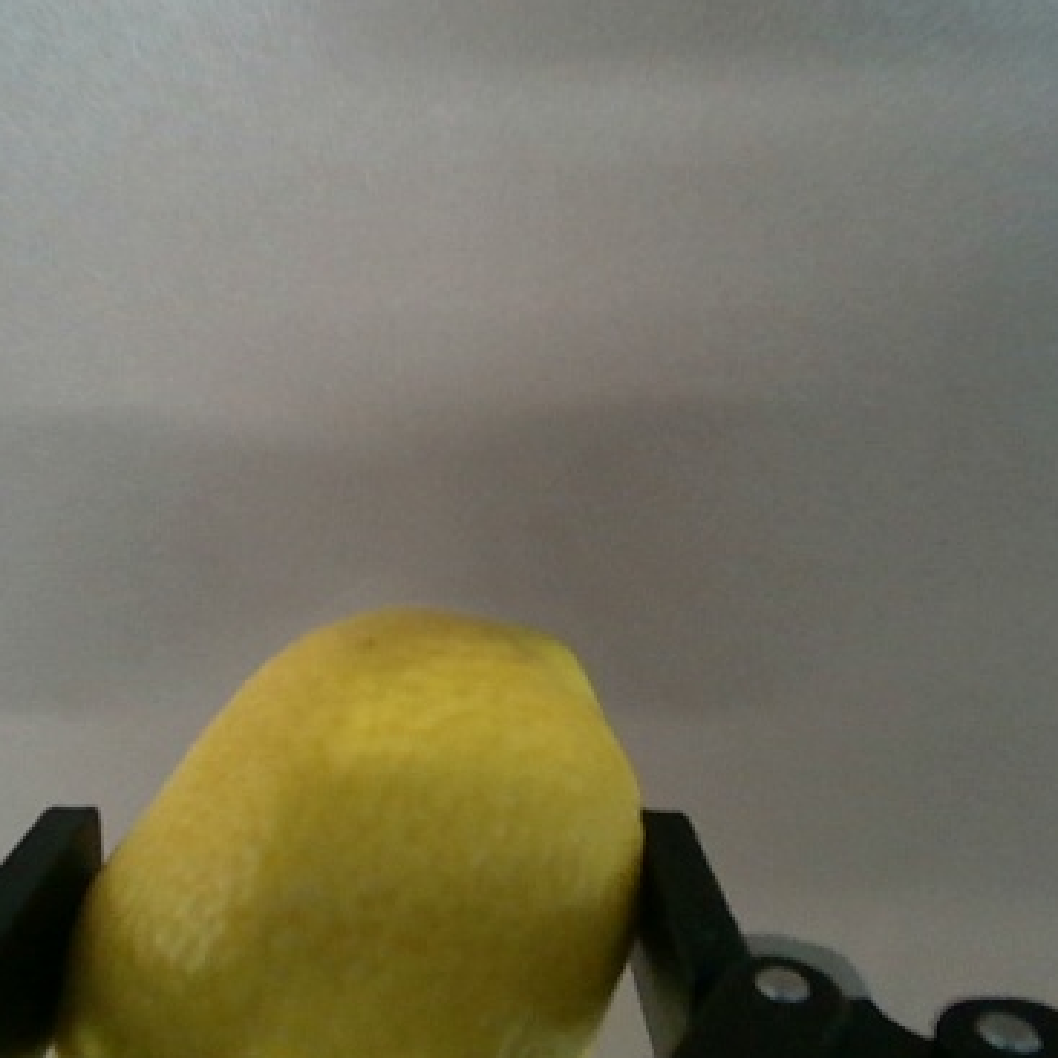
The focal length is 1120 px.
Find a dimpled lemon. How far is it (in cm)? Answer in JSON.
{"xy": [358, 923], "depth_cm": 11.4}
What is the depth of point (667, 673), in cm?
24.9
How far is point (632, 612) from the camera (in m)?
0.243
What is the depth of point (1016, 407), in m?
0.221
